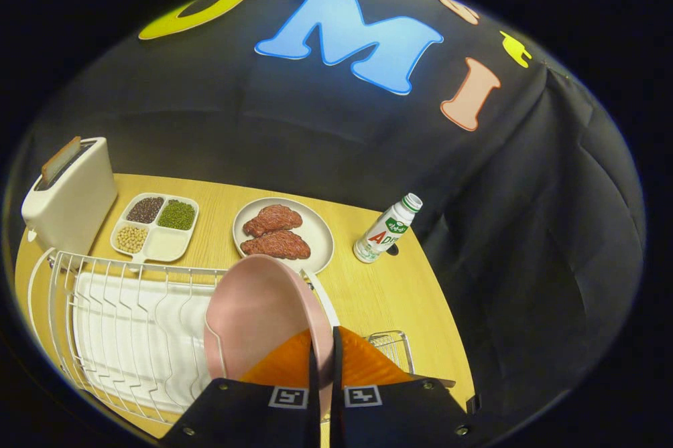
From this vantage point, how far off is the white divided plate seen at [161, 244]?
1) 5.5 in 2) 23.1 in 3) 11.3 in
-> 3
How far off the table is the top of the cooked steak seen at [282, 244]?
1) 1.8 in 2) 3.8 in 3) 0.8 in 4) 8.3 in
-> 3
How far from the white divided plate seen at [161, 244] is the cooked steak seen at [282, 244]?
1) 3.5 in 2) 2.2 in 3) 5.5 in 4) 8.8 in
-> 4
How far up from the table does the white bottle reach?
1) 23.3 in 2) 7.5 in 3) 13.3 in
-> 2
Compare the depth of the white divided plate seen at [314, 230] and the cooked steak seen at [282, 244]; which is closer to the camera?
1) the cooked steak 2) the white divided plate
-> 1
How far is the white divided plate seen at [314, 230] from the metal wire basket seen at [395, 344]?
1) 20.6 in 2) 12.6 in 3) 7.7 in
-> 2
